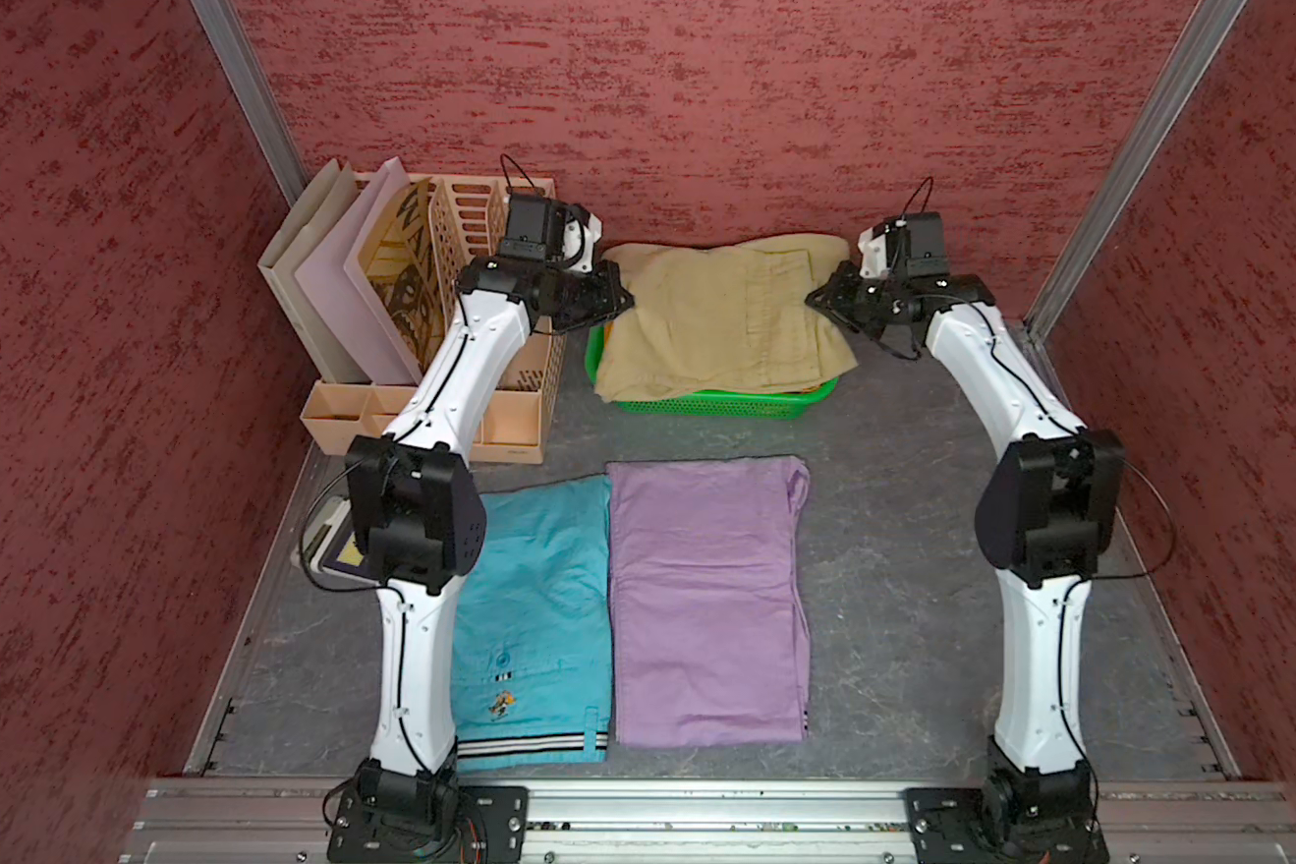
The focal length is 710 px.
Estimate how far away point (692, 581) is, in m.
0.912
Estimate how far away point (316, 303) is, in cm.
90.7
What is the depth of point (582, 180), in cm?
105.0
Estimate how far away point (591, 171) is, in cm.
103.7
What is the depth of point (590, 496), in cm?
98.0
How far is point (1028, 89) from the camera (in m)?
0.944
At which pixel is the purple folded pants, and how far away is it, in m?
(711, 593), 0.912 m
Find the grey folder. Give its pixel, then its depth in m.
(279, 266), 0.868 m
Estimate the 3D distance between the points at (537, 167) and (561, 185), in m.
0.041
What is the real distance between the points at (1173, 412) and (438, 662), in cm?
95.0
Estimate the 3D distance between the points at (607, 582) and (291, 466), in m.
0.522
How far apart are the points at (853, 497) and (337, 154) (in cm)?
88.9
